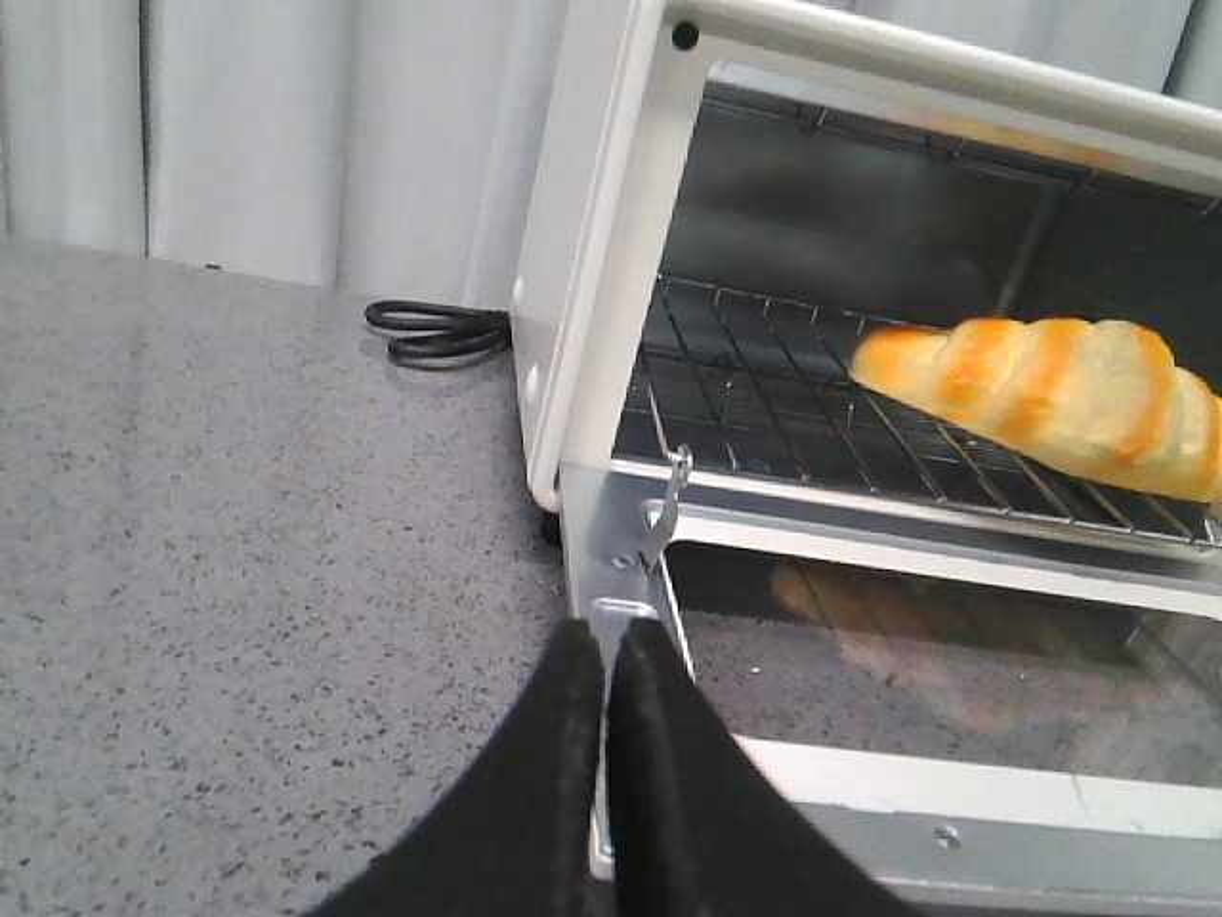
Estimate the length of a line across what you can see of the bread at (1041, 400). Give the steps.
True size ≈ 5.3 cm
Endpoints: (1030, 457), (1058, 318)
Size in the image = √((1058 - 1030)² + (457 - 318)²) = 142 px
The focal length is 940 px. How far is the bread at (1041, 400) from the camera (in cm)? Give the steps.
Distance from the camera = focal length · true size / size in the image = 940 · 5.3 / 142 = 35.1 cm
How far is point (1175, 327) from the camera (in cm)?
45.7
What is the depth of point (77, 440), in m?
0.357
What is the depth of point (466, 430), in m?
0.437
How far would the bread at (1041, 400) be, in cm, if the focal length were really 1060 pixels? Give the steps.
Distance from the camera = focal length · true size / size in the image = 1060 · 5.3 / 142 = 39.6 cm
